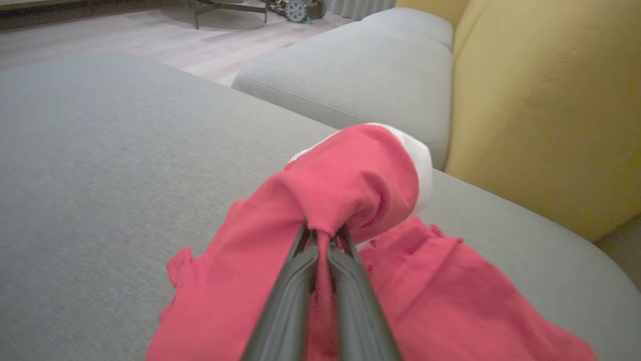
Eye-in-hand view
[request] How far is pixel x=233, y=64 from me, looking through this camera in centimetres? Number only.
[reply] 148.2
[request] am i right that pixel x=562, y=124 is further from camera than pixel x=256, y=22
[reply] no
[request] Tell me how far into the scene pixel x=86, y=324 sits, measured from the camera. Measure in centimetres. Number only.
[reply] 17.0
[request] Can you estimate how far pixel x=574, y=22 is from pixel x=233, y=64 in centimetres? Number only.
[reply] 156.9
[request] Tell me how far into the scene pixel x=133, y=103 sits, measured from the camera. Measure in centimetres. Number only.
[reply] 35.6
